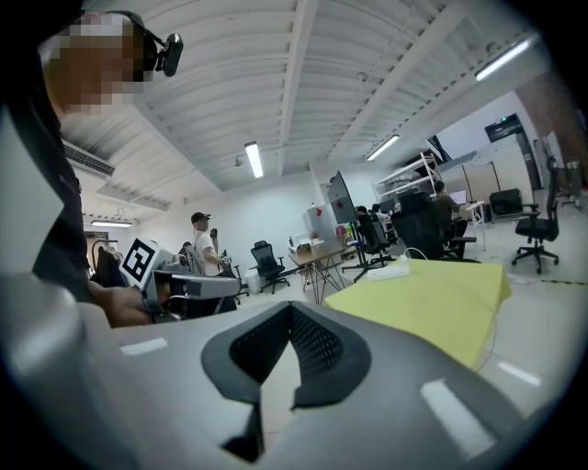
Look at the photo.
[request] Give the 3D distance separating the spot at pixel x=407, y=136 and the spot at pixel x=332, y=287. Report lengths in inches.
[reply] Close to 168.1 in.
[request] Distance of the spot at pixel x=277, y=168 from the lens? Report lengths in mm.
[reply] Around 3582 mm.
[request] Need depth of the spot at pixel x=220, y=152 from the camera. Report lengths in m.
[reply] Somewhere near 2.208 m.
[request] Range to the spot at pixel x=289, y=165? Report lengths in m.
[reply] That's 3.669 m.
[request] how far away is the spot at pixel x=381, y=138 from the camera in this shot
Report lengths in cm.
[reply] Close to 301.5 cm.
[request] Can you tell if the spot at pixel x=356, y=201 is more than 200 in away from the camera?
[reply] No
